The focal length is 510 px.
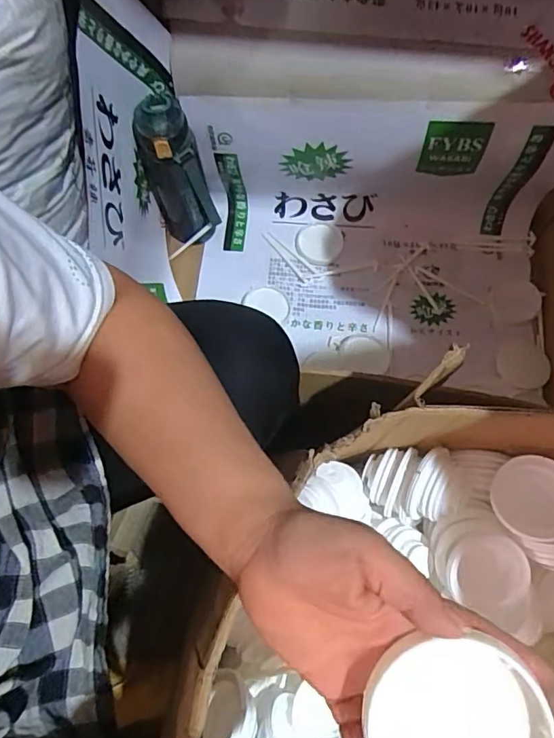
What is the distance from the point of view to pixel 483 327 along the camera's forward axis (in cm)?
79.4

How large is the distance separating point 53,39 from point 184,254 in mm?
392

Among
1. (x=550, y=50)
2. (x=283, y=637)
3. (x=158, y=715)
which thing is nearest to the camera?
(x=283, y=637)

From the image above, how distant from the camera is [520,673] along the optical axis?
0.745 ft

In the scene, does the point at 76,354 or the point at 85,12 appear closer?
the point at 76,354

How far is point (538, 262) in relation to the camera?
2.747 feet

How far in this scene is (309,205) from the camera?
0.84 metres

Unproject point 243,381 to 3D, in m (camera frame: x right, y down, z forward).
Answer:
(-0.028, 0.010, 0.429)

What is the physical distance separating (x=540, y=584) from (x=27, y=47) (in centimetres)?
70.6

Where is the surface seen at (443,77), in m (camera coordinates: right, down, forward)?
(0.206, -0.360, 0.622)

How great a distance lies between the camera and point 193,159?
0.69 meters

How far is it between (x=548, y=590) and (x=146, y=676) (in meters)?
0.51

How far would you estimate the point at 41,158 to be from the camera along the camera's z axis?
55.1cm

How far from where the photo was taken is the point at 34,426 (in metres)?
0.41

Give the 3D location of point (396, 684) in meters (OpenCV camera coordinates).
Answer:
(0.059, 0.155, 0.250)

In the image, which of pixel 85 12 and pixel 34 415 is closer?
pixel 34 415

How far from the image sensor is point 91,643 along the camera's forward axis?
463mm

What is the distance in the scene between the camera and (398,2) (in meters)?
0.59

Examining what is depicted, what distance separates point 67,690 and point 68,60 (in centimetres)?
62.2

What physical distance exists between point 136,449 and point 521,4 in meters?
0.68

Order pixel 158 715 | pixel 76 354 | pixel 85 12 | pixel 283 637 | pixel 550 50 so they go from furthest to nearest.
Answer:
pixel 158 715 → pixel 550 50 → pixel 85 12 → pixel 76 354 → pixel 283 637

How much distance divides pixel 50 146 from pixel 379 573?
0.55 metres

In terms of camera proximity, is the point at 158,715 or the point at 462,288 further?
the point at 462,288
